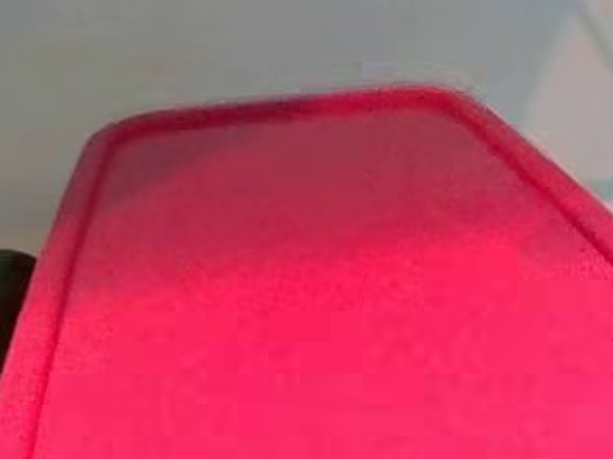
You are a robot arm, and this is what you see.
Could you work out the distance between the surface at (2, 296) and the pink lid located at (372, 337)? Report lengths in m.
around 0.036 m

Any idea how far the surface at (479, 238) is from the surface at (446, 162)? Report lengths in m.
around 0.016 m

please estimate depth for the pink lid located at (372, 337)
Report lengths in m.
around 0.066 m

